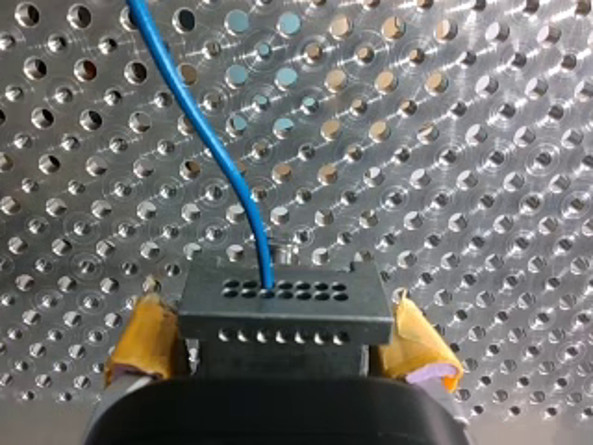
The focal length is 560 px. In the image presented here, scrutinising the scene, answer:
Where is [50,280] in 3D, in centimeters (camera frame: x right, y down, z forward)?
(-11.8, 2.8, 26.3)

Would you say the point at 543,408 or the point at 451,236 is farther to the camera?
the point at 543,408

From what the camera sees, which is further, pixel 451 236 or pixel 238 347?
pixel 451 236

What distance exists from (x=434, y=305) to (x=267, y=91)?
0.430 ft

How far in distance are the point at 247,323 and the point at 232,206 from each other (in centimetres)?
14.7

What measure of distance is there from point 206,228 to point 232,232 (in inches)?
0.47

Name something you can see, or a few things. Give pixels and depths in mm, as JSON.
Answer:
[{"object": "connector", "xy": [286, 301], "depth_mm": 112}]

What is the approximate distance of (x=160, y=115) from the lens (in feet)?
0.76

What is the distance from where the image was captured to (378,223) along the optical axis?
0.839ft

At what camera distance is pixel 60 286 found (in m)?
0.26

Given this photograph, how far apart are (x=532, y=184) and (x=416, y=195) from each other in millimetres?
50

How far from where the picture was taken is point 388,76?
9.04 inches

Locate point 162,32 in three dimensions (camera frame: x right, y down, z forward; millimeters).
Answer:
(-53, -74, 219)

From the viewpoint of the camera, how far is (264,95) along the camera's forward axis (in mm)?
230

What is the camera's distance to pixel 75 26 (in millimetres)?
216

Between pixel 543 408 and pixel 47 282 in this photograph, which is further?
pixel 543 408

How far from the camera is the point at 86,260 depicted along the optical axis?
0.26 metres

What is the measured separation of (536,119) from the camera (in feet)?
0.78
